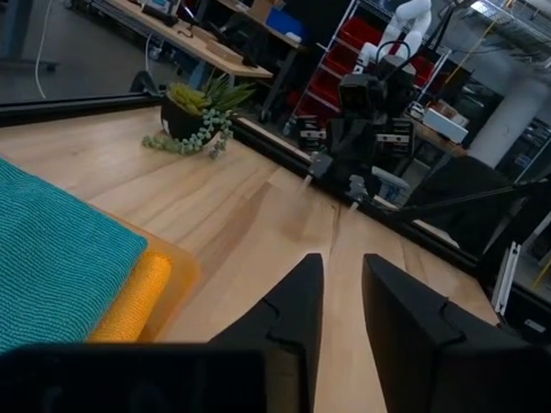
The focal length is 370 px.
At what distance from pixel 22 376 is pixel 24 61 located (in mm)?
4038

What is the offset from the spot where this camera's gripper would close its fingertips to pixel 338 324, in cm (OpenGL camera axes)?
(4.7, -10.7, -28.8)

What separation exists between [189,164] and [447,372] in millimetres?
559

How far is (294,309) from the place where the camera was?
2.73 inches

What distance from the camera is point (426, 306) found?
69 mm

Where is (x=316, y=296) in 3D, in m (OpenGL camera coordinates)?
(0.008, -0.018, -0.075)

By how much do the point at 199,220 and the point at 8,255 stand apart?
260mm

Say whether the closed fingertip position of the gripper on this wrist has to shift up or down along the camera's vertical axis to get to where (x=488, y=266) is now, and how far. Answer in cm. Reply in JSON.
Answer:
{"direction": "down", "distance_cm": 10.7}

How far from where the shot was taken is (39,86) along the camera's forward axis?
10.048ft

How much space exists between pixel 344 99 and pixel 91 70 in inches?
151.72

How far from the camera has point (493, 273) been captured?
732 mm

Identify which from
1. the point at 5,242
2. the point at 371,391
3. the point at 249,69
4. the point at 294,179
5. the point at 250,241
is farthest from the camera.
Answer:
the point at 249,69

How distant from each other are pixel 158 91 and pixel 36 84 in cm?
292.3

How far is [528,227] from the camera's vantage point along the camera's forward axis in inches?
27.48

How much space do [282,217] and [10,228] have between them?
1.299 feet

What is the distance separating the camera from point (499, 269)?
710 millimetres

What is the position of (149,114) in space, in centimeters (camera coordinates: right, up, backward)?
(-21.9, 16.2, -67.9)

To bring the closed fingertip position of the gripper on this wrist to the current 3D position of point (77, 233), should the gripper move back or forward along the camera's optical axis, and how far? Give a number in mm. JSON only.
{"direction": "forward", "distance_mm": 120}

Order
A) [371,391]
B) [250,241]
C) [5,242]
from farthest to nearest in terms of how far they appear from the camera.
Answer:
1. [250,241]
2. [371,391]
3. [5,242]

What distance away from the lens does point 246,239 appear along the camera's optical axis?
46.8 cm

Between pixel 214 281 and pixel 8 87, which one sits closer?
pixel 214 281

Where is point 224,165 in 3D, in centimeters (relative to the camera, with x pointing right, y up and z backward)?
(-8.4, 6.9, -64.1)

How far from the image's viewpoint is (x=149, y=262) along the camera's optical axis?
9.68 inches

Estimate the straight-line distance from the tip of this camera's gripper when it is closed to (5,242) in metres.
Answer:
0.18

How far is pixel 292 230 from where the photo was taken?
1.803 feet

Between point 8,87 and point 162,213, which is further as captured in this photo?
point 8,87

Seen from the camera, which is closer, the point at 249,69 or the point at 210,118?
the point at 210,118
